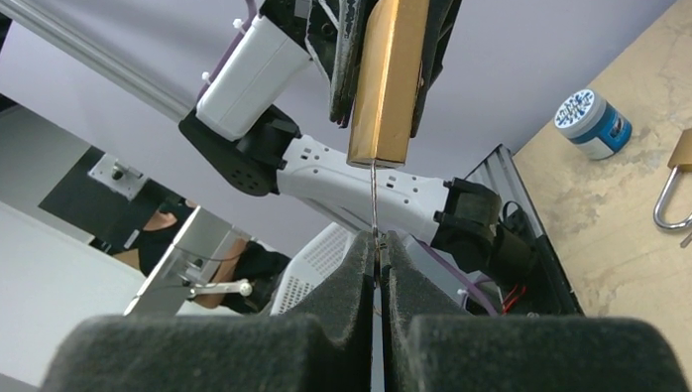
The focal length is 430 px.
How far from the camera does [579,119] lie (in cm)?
49.5

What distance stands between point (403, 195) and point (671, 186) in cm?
27.8

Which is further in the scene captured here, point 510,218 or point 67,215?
point 67,215

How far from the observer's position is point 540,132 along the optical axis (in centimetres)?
68.3

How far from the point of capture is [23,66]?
97.0cm

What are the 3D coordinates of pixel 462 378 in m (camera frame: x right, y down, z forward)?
(0.009, 0.013, 0.031)

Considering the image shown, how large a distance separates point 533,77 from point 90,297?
9.400 feet

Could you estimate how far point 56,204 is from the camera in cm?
113.2

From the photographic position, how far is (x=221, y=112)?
1.444 feet

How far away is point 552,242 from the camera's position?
52.3cm

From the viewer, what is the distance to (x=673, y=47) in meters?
0.517

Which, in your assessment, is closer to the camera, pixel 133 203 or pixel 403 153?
pixel 403 153

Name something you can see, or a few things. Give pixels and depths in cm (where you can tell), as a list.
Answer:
- small blue-white jar (593, 123): 49.0 cm
- thin key (375, 198)
- padlock (388, 68): 11.4 cm

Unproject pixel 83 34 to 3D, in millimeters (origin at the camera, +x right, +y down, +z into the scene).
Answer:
(-433, -268, 746)

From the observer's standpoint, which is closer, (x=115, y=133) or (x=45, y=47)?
(x=45, y=47)

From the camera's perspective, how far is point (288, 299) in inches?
40.27

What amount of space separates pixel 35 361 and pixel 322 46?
295.4 cm

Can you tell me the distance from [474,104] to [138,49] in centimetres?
57.7
